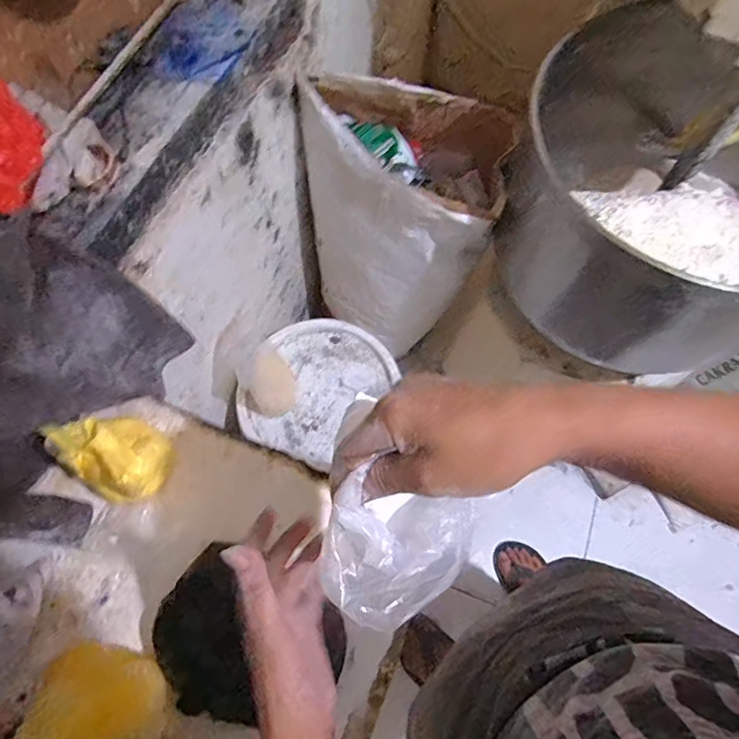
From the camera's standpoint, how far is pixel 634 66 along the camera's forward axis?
0.81 meters

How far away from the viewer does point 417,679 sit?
105.3cm

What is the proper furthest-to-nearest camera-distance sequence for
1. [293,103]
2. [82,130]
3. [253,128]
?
[293,103] > [253,128] > [82,130]

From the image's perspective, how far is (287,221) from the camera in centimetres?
93.3

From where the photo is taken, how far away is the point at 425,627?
1094 millimetres

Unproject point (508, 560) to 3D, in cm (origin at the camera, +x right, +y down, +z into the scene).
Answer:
(31.8, 43.8, 114.0)

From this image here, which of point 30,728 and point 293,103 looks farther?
point 293,103

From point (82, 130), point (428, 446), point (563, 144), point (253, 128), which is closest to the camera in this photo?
point (428, 446)

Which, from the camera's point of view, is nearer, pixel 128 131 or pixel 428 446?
pixel 428 446

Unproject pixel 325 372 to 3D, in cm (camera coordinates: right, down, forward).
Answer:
(-8.4, 0.6, 95.5)

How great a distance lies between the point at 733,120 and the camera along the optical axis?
0.60 meters

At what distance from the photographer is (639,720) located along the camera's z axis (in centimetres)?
26.8

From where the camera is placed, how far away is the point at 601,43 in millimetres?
808

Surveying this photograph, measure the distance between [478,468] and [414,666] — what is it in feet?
3.35

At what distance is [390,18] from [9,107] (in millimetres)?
889

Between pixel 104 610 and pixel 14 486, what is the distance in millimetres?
144

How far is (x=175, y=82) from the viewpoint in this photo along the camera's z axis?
0.61 meters

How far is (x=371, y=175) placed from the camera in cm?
71.4

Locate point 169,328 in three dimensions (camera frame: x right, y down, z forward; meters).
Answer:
(-0.249, -0.051, 0.621)

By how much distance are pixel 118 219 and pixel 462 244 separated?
47.9cm

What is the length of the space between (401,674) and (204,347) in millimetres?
797

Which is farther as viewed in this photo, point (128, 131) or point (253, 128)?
point (253, 128)

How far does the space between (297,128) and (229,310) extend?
0.33m
